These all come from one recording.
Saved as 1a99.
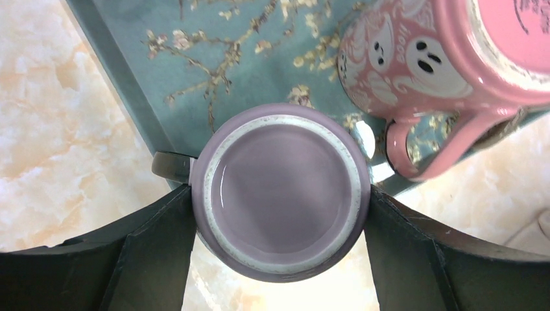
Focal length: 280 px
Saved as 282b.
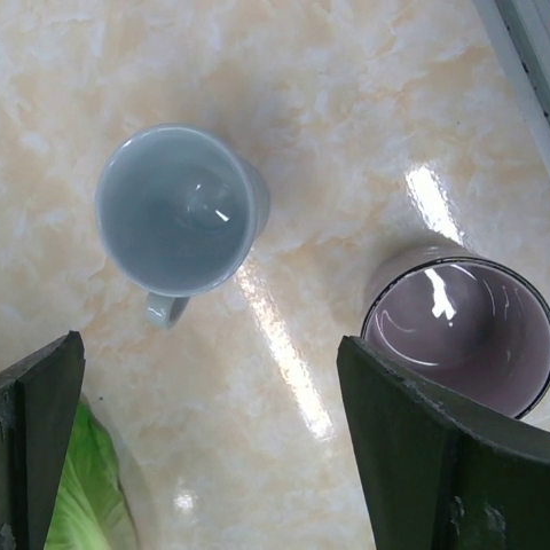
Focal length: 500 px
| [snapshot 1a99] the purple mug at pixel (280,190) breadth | 3.0 inches. |
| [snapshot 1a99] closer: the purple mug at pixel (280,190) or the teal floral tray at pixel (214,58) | The purple mug. |
